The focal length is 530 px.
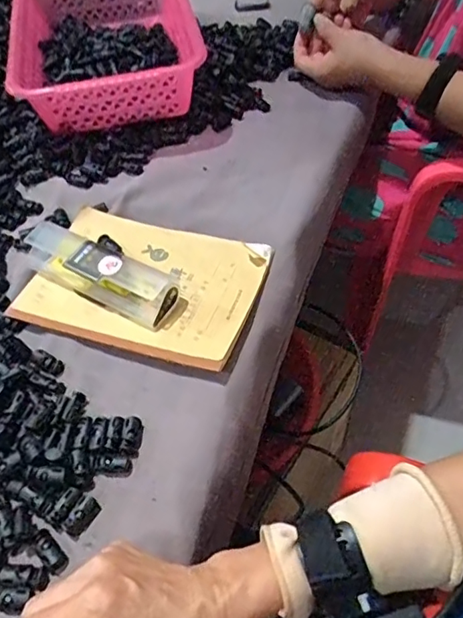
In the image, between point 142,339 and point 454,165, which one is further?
point 454,165

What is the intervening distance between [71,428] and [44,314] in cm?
12.1

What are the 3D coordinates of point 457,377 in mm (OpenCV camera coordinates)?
(466, 141, 1085)

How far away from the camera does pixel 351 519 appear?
0.318 metres

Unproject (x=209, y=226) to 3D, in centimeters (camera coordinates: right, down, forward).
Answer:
(-2.2, -8.3, 53.2)

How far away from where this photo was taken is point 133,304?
462mm

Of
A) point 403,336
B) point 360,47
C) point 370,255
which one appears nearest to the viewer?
point 360,47

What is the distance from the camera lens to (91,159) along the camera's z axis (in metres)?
0.576

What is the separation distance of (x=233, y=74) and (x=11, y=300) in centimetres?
39.2

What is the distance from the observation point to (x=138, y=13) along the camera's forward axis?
0.738 meters

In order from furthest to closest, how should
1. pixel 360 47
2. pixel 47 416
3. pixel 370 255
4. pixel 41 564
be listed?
pixel 370 255 > pixel 360 47 > pixel 47 416 > pixel 41 564

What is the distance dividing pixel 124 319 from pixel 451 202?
47.1cm

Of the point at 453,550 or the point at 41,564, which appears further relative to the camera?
the point at 41,564

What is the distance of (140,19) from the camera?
0.744 metres

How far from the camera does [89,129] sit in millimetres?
605

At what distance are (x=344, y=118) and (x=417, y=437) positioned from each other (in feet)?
2.006

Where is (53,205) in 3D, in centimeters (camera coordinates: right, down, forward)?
(-19.2, -11.2, 57.0)

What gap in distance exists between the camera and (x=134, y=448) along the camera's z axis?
1.292ft

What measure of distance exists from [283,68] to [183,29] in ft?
0.472

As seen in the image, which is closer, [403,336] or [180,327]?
[180,327]

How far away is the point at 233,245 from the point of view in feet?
1.660

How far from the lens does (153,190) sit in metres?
0.558

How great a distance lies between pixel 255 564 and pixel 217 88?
54.3 centimetres
